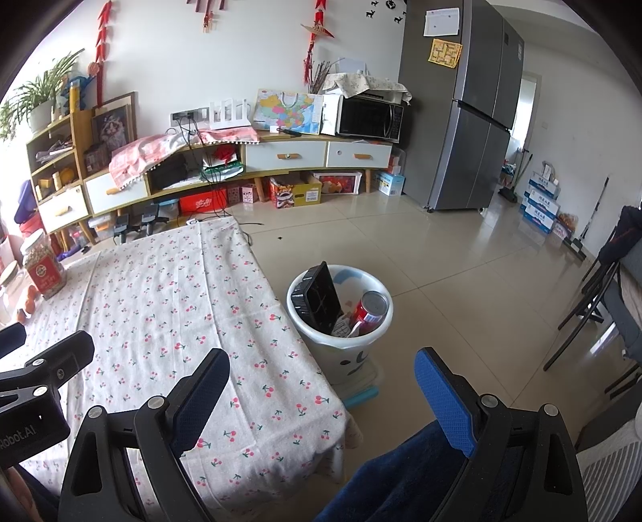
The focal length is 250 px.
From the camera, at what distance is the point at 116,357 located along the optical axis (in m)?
0.27

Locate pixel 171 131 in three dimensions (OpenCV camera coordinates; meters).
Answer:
(-0.872, -0.865, 1.023)

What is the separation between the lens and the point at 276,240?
1.09 meters

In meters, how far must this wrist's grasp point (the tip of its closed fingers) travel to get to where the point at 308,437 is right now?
0.18

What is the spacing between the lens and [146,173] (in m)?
0.91

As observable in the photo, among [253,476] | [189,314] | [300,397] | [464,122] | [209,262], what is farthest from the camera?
[464,122]

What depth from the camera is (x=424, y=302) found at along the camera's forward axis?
886 mm

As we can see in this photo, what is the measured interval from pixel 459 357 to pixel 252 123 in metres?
1.54

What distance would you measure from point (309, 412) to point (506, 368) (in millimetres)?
800

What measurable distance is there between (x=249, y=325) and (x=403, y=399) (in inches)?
18.87

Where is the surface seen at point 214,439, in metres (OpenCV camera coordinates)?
(-0.124, 0.178, 0.221)

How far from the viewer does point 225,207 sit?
4.245 feet

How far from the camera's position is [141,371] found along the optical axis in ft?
0.86

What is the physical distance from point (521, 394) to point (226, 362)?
943mm

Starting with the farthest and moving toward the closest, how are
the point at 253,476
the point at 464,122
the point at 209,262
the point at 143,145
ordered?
1. the point at 464,122
2. the point at 143,145
3. the point at 209,262
4. the point at 253,476

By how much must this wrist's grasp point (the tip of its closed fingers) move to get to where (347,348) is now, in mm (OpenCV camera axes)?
(37, 66, 246)

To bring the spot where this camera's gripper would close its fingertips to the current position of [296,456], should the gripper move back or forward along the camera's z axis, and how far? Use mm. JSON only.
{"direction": "forward", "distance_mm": 93}

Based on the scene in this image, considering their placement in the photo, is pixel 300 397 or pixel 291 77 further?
pixel 291 77

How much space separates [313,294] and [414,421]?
17.86 inches

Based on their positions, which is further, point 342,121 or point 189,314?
point 342,121

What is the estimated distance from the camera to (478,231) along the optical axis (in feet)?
4.79

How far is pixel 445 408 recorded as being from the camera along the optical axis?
76 millimetres

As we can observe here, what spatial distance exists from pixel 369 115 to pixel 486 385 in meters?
1.45

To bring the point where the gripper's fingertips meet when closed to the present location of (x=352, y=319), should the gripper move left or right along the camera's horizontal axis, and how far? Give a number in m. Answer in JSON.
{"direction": "right", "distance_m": 0.054}

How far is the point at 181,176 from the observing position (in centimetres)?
107.9

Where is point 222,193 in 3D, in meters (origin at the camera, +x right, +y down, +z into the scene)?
(-0.563, -0.501, 1.240)
